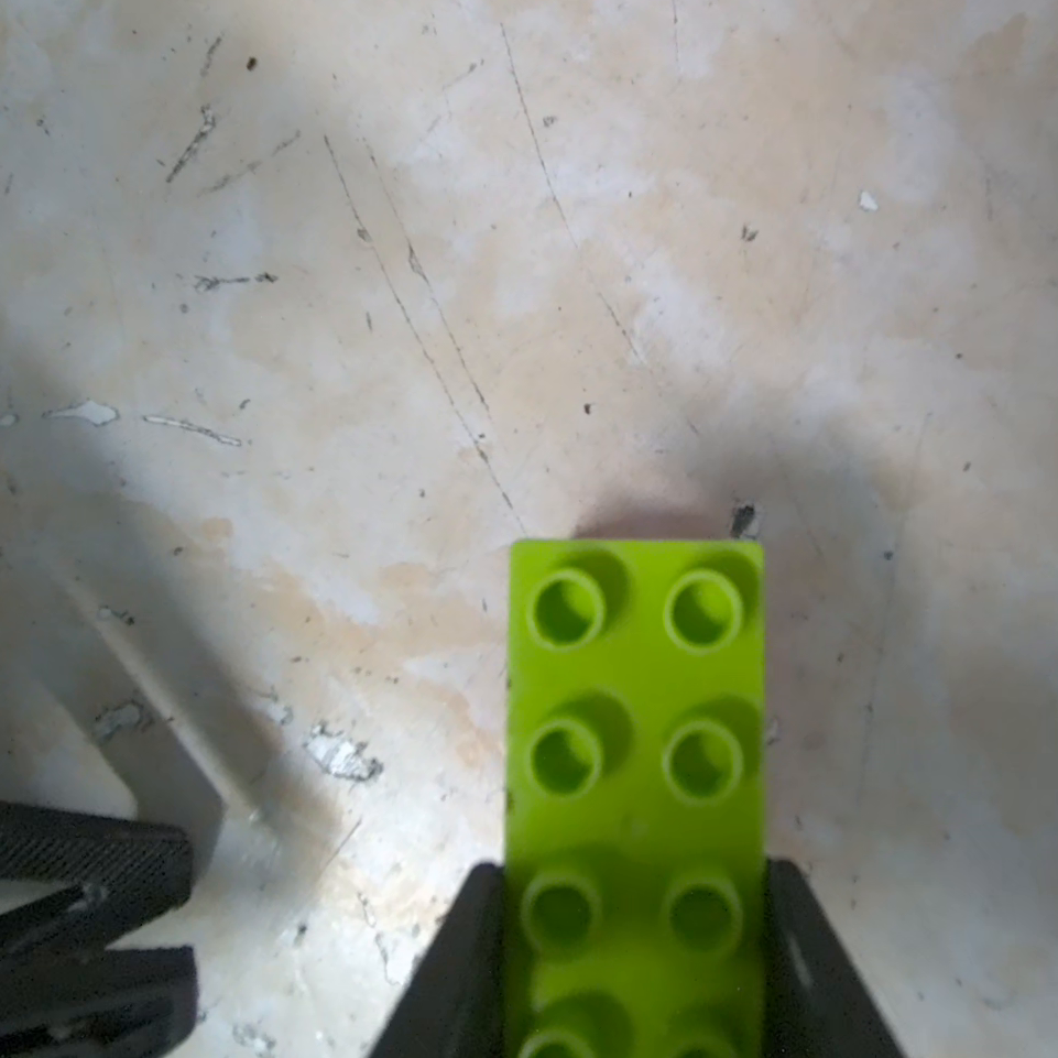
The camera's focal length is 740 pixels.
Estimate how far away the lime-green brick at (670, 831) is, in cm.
8.1
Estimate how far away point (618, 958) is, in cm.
8.1
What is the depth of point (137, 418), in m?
0.14
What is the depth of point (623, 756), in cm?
8.2
